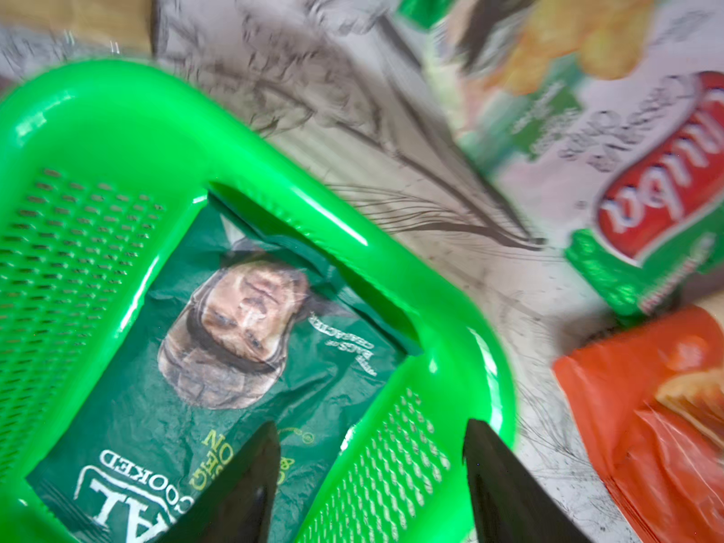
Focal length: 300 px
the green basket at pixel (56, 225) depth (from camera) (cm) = 16
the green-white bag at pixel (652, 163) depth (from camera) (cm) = 19
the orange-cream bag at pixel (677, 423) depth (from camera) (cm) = 21
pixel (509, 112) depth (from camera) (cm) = 20
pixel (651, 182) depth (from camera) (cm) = 19
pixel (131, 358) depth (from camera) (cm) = 21
